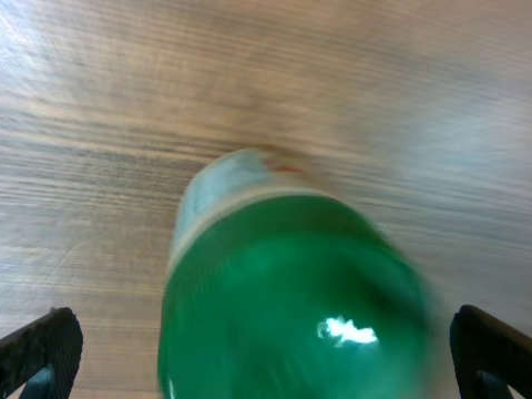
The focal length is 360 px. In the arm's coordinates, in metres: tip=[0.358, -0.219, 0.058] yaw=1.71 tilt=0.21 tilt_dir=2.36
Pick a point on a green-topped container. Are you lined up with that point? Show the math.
Green-topped container: at (289, 294)
Going straight down, the gripper lands at: (239, 224)
Offset right in the image ≈ 0.002 m
Offset up in the image ≈ 0.022 m (measured parallel to the ground, though from here the point appears below the landing spot)
Image right, in the arm's axes = (cos(yaw), sin(yaw)) = (cos(1.71), sin(1.71)) = (-0.139, 0.990)
Image up, in the arm's axes = (-sin(yaw), cos(yaw)) = (-0.990, -0.139)
Move = offset right × image right + offset up × image up = 0.002 × (-0.139, 0.990) + 0.022 × (-0.990, -0.139) = (-0.022, -0.001) m
Target = tip + move = (0.358, -0.219) + (-0.022, -0.001) = (0.336, -0.220) m
Distance to move = √((-0.022)² + (-0.001)²) = 0.022 m
Lined up (within 0.02 m)? 0.022 ≥ 0.02, so no
